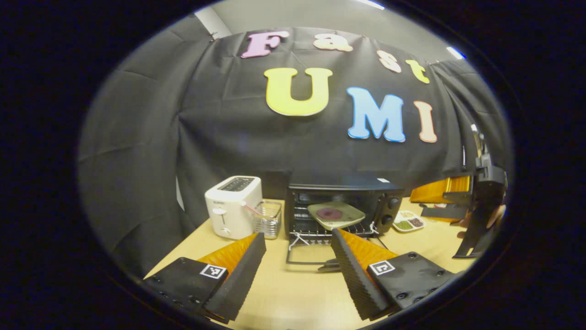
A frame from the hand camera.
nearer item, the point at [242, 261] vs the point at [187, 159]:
the point at [242, 261]
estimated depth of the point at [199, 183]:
29.2 in
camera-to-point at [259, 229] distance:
17.3 in
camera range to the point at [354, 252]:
3.6 in
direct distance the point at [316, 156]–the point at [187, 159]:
28.4 in
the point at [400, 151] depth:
25.8 in
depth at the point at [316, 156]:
27.1 in
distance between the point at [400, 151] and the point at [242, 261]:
34.6 in
